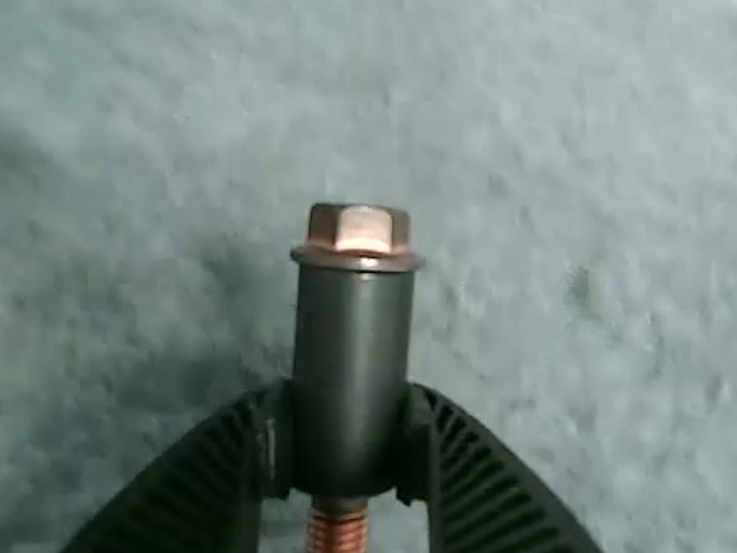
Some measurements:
[request] How far does the camera sit from the copper bolt @ (360, 231)?
[reply] Approximately 0.113 m
[request] Determine whether point (71, 319) or the dark sleeve @ (353, 365) is closer to the camera.
[reply] The dark sleeve @ (353, 365)
[request] Tell me if point (611, 437) is farther away than point (265, 449).
[reply] Yes
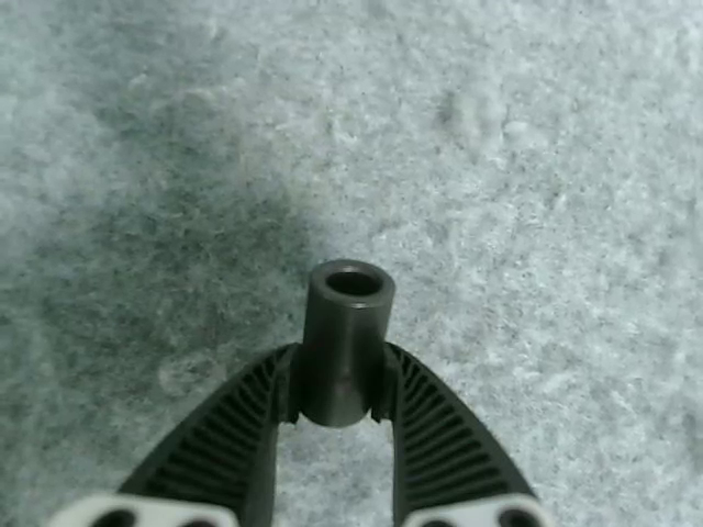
[request] How far does the camera sit from point (153, 150)?
[reply] Approximately 0.155 m
[request] Determine whether point (617, 132) or the sleeve @ (347, 331) is closer to the camera.
[reply] The sleeve @ (347, 331)
[request] Tell me if point (336, 379) is farther away than point (568, 164).
[reply] No
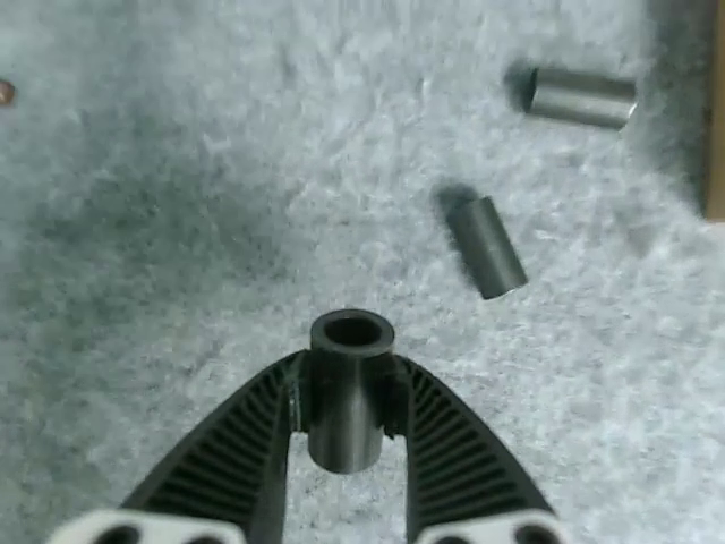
[request] How far does the camera sit from the sleeve @ (348, 397)?
[reply] Approximately 0.112 m
[request] Determine whether point (344, 374) or point (454, 86) is closer to the camera.
[reply] Point (344, 374)
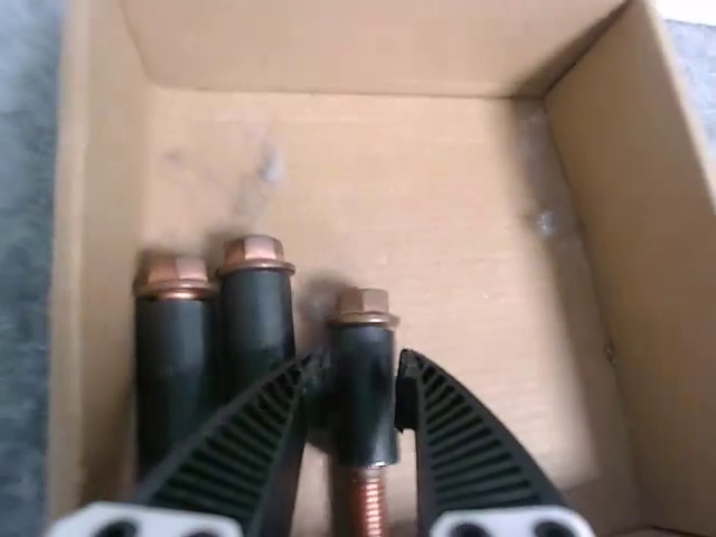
[request] How far does the camera sit from the open brown cardboard box @ (369, 167)?
[reply] Approximately 0.167 m
[request] Determine whether point (280, 267) or point (220, 149) is closer to the camera.
[reply] Point (280, 267)
